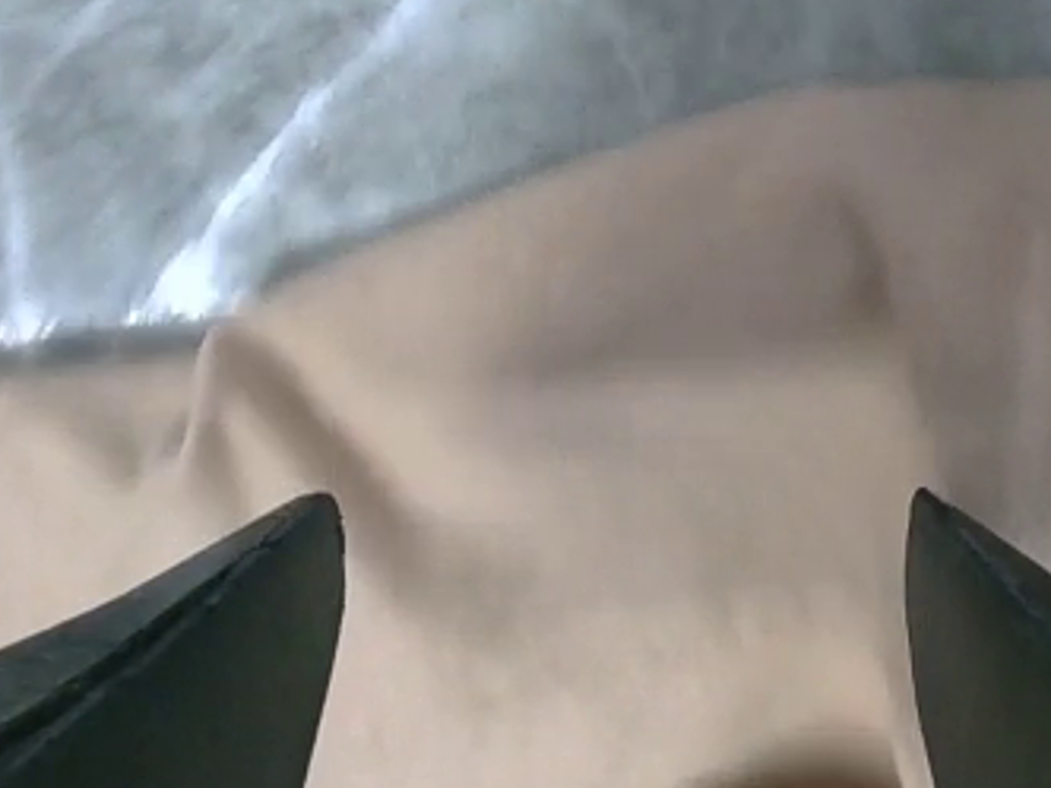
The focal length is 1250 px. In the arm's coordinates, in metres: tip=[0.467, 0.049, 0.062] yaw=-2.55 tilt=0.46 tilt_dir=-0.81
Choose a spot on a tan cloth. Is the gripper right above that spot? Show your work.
Tan cloth: pixel (625, 409)
Where the gripper would land: (652, 380)
Error right in the picture ≈ -0.003 m
Error up in the picture ≈ -0.005 m
Picture right, in the arm's axes = (cos(yaw), sin(yaw)) = (cos(-2.55), sin(-2.55)) = (-0.830, -0.558)
Picture up, in the arm's axes = (-sin(yaw), cos(yaw)) = (0.558, -0.830)
Move = error right × picture right + error up × picture up = -0.003 × (-0.830, -0.558) + (-0.005) × (0.558, -0.830) = (0.000, 0.006) m
New position = tip + move = (0.467, 0.049) + (0.000, 0.006) = (0.467, 0.055) m
Length of the move = √(0.000² + 0.006²) = 0.006 m
Lined up (within 0.02 m)? 0.006 < 0.02, so yes
